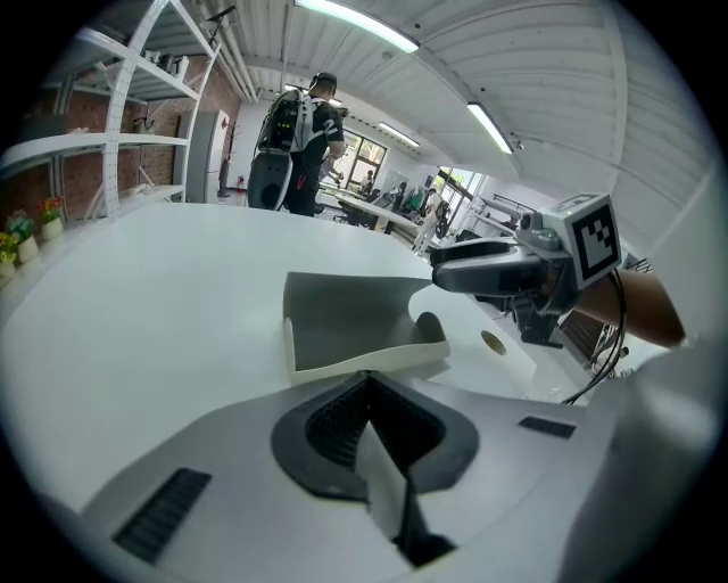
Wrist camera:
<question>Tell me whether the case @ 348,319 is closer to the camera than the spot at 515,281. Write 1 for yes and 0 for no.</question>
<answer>0</answer>
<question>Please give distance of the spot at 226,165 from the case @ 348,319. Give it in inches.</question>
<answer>Looks like 192.4 in.</answer>
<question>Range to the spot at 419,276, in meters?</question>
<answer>I'd estimate 0.388 m.</answer>
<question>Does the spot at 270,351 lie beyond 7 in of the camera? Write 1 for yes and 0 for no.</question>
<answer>0</answer>
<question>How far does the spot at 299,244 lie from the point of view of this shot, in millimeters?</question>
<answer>It's about 310 mm away.</answer>
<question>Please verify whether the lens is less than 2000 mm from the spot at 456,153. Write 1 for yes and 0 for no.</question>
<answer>0</answer>
